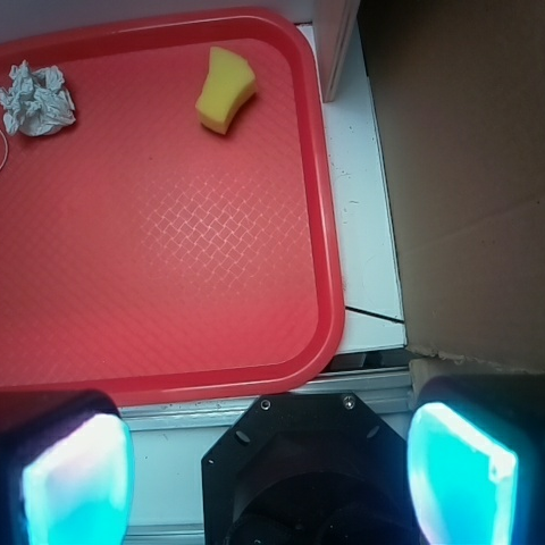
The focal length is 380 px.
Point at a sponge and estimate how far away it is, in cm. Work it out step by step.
Pixel: (225, 90)
Edge pixels: (216, 133), (237, 55)
Size in pixels = √((237 - 216)² + (133 - 55)²) = 81 px
Physical size ≈ 5.9 cm
Distance from the camera = focal length · physical size / size in pixels = 380 · 5.9 / 81 = 27.7 cm
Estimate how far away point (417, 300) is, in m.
0.27
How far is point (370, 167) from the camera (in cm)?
30.2
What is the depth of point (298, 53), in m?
0.29
